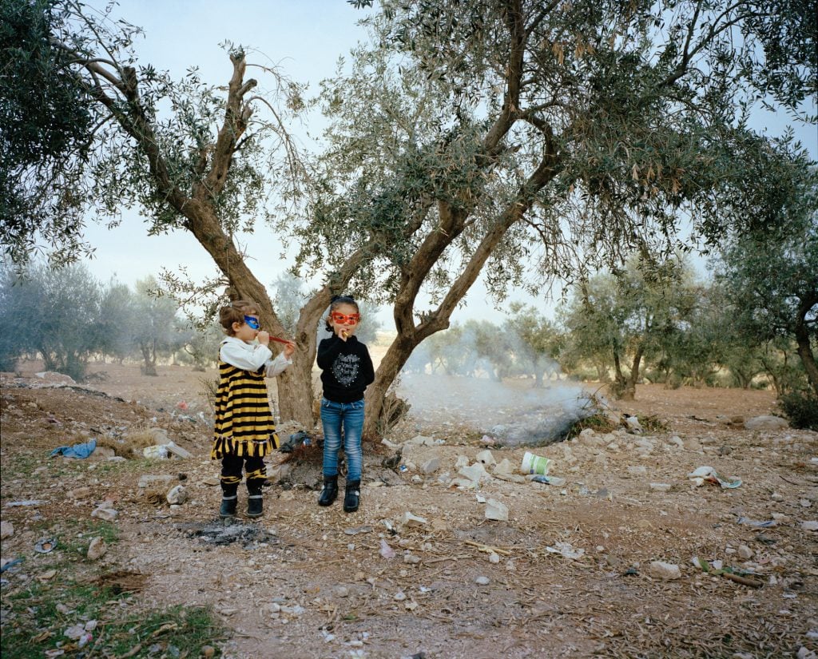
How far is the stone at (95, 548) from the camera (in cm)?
386.7
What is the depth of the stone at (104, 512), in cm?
462.1
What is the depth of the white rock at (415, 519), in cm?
512.1
